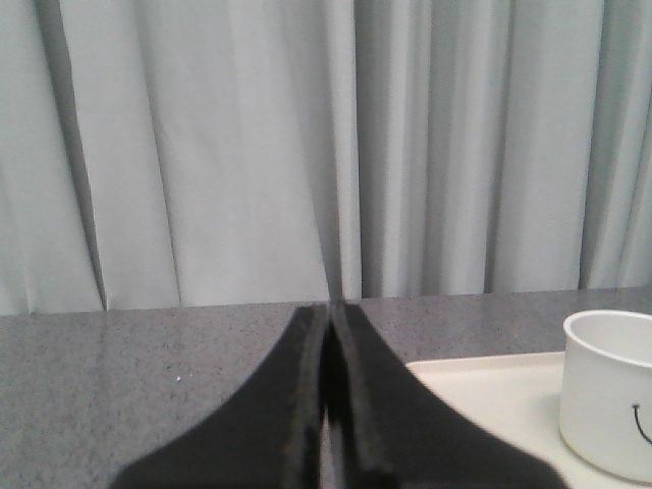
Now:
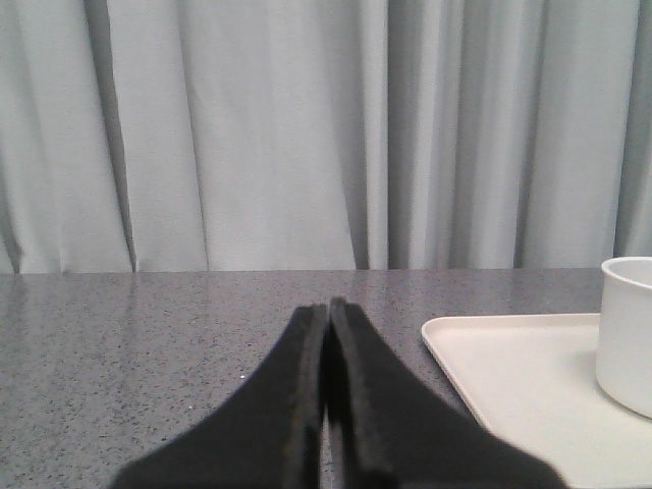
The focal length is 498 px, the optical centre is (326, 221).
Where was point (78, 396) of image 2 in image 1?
[49, 470]
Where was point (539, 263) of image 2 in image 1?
[508, 285]
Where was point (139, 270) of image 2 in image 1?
[109, 308]
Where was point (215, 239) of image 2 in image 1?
[187, 274]
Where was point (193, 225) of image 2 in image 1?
[164, 261]
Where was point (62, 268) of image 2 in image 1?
[30, 309]
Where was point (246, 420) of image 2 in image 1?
on the gripper
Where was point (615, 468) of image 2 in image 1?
out of view
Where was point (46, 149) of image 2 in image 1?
[9, 190]
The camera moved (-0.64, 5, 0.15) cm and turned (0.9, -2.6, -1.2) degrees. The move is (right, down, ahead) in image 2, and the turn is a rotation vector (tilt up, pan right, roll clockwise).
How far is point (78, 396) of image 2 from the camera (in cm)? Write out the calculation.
Match in image 1: (49, 470)
Lens distortion: small
With the camera's turn undone = (49, 470) rotated by (-0.9, 2.6, 1.2) degrees = (71, 468)
Parallax in y = 468 - 396 = 72 px
Pixels from centre = 468 - 221 = 247 px
Depth = (focal length · move down - pixels from centre · move ahead) / parallax = (498 · 5 - 247 · 0.15) / 72 = (2490 - 37.05) / 72 = 2452.95 / 72 = 34.1 cm
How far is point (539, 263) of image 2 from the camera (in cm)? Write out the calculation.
Match in image 1: (508, 285)
Lens distortion: small
With the camera's turn undone = (508, 285) rotated by (-0.9, 2.6, 1.2) degrees = (533, 298)
Parallax in y = 298 - 263 = 35 px
Pixels from centre = 298 - 221 = 77 px
Depth = (focal length · move down - pixels from centre · move ahead) / parallax = (498 · 5 - 77 · 0.15) / 35 = (2490 - 11.55) / 35 = 2478.45 / 35 = 70.8 cm
